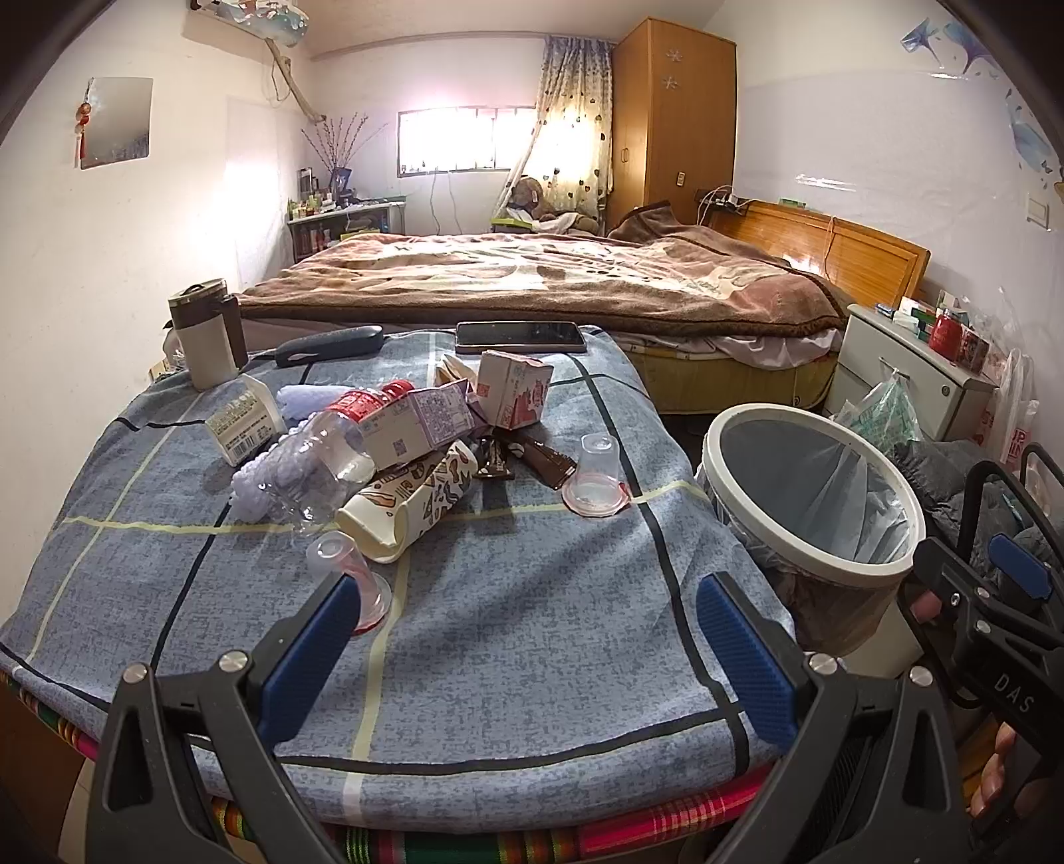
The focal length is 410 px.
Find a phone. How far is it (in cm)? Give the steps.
Position in the image: (519, 336)
Opposite edges: (455, 337), (583, 337)
Size in pixels = 583 - 455 = 128 px
Physical size: about 15.9 cm
Distance = focal length * physical size / size in pixels = 410 * 15.9 / 128 = 50.9 cm
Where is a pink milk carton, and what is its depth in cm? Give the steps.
Position in the image: (513, 396)
Opposite edges: (502, 429), (519, 355)
Size in pixels = sqrt((519 - 502)^2 + (429 - 355)^2) = 76 px
Physical size: about 5.4 cm
Distance = focal length * physical size / size in pixels = 410 * 5.4 / 76 = 29.1 cm
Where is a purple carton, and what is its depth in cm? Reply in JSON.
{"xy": [416, 426], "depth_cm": 23.0}
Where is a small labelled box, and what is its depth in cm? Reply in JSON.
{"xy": [243, 426], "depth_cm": 27.9}
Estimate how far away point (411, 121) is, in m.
2.021
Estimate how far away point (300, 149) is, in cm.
185.5
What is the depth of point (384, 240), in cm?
173.9
